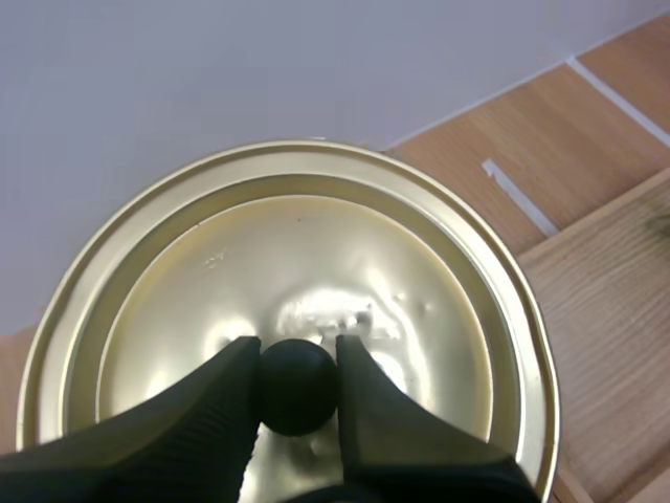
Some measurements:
- Compute the depth difference, the spot at x=455, y=166 minus the lid seen at x=419, y=272. Reply in plain English.
- From the viewpoint, the spot at x=455, y=166 is farther than the lid seen at x=419, y=272 by approximately 20.3 cm.
- distance from camera to the spot at x=631, y=101? Reply in plain English.
- The range from the camera to the spot at x=631, y=101 is 40.2 cm.
- Is the spot at x=593, y=328 more than 40 cm from where the picture was taken?
- Nope.
- Compute the depth of the spot at x=602, y=123 in camera coordinates. Reply in plain English.
- The camera sees the spot at x=602, y=123 at a depth of 39.0 cm.
- Would the spot at x=533, y=221 be more than 69 cm from the camera in this shot?
- Nope.
